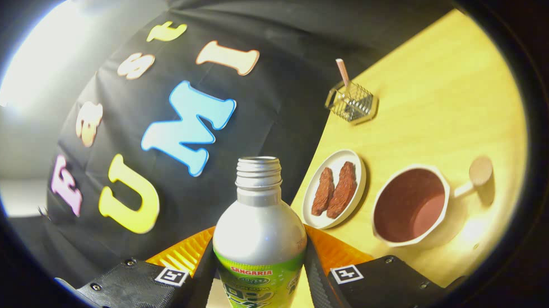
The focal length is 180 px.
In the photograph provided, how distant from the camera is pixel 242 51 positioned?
0.702 meters

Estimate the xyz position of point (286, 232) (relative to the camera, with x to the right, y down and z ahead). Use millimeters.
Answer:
(8, 53, 99)

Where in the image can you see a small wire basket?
[351,102]

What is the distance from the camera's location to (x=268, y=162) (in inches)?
4.18

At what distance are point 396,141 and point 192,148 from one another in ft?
1.981

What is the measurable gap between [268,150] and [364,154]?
1.127 ft

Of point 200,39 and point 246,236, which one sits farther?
point 200,39

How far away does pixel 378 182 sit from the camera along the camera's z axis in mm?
292

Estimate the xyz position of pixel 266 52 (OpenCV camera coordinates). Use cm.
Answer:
(-2.5, -52.9, 71.8)

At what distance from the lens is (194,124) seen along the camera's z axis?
0.615 metres

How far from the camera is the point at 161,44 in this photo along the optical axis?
25.77 inches

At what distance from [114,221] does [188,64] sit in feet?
2.794

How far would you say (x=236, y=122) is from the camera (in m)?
0.641

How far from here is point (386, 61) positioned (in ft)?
1.374

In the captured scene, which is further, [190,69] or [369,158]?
[190,69]

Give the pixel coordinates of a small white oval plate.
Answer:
(312, 208)

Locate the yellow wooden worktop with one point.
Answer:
(446,91)

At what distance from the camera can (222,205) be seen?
23.12 inches

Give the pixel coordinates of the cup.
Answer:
(410, 205)

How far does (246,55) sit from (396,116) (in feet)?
2.234

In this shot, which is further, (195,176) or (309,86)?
(309,86)

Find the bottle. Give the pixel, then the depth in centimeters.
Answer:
(259, 242), 9.1 centimeters
